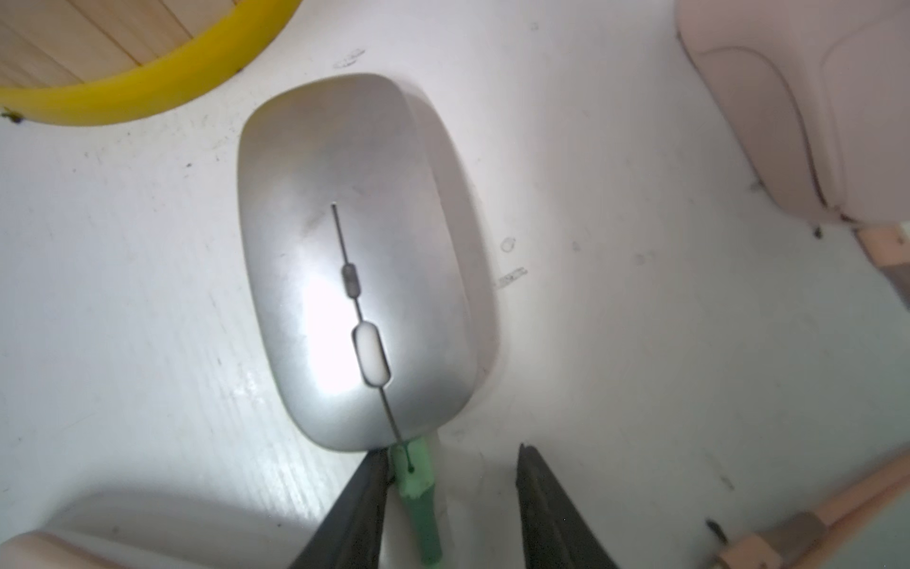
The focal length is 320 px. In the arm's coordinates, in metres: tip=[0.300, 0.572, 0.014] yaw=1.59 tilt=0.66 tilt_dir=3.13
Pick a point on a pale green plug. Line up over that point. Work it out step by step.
Pale green plug: at (416, 488)
Spot straight below the gripper: (454, 463)
Offset right in the image ≈ -0.011 m
Offset up in the image ≈ -0.005 m
Image right, in the arm's axes = (cos(yaw), sin(yaw)) = (cos(1.59), sin(1.59)) = (-0.019, 1.000)
Image up, in the arm's axes = (-sin(yaw), cos(yaw)) = (-1.000, -0.019)
Move = offset right · image right + offset up · image up = -0.011 · (-0.019, 1.000) + (-0.005) · (-1.000, -0.019) = (0.005, -0.011) m
Target = tip + move = (0.300, 0.572) + (0.005, -0.011) = (0.305, 0.561) m
Distance to move = √(0.005² + (-0.011)²) = 0.012 m
Lined up before moving (within 0.02 m)? 0.012 < 0.02, so yes
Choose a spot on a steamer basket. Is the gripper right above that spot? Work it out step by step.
Steamer basket: at (147, 93)
Spot straight below the gripper: (454, 463)
Offset right in the image ≈ -0.104 m
Offset up in the image ≈ 0.108 m
Image right, in the arm's axes = (cos(yaw), sin(yaw)) = (cos(1.59), sin(1.59)) = (-0.019, 1.000)
Image up, in the arm's axes = (-sin(yaw), cos(yaw)) = (-1.000, -0.019)
Move = offset right · image right + offset up · image up = -0.104 · (-0.019, 1.000) + 0.108 · (-1.000, -0.019) = (-0.106, -0.106) m
Target = tip + move = (0.300, 0.572) + (-0.106, -0.106) = (0.194, 0.466) m
Distance to move = √((-0.106)² + (-0.106)²) = 0.150 m
Lined up (within 0.02 m)? 0.150 ≥ 0.02, so no
